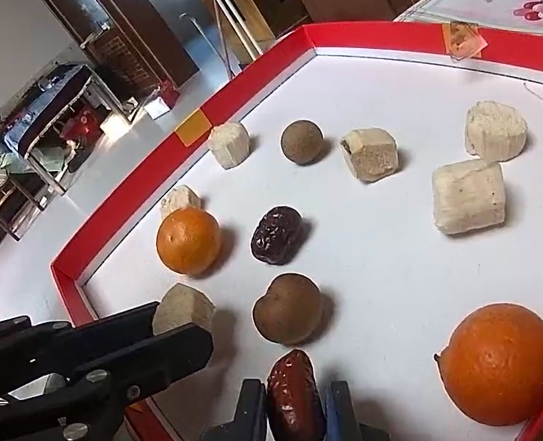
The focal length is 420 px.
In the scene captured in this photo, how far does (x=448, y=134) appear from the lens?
0.20m

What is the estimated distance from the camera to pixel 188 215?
198 mm

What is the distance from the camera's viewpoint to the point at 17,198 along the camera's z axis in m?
3.40

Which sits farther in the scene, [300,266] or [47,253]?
[47,253]

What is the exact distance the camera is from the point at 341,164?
0.21 metres

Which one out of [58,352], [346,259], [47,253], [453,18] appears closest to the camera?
[58,352]

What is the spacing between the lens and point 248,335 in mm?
168

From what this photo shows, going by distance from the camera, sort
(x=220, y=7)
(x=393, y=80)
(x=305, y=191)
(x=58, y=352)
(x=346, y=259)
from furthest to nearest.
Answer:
1. (x=220, y=7)
2. (x=393, y=80)
3. (x=305, y=191)
4. (x=346, y=259)
5. (x=58, y=352)

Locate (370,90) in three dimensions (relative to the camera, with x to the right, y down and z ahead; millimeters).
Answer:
(61, -84, 255)

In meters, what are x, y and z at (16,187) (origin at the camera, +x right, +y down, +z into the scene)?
(-2.290, -0.375, 3.316)

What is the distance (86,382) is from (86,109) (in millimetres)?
4252

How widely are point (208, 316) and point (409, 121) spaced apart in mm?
145

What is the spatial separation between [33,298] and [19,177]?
1.61m

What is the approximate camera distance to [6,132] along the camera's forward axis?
299.7 centimetres

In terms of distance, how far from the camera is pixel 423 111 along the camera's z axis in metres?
0.22

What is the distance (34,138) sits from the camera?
3.04m

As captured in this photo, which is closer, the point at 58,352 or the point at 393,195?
the point at 58,352

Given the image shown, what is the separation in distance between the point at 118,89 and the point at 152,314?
4435 mm

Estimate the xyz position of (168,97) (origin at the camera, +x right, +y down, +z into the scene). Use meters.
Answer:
(-0.832, -1.004, 3.262)

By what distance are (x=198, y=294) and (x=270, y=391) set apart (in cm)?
5.8

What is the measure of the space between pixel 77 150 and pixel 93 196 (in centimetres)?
114.1

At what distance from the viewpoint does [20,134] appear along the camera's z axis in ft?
9.74

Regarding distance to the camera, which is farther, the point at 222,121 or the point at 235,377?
the point at 222,121
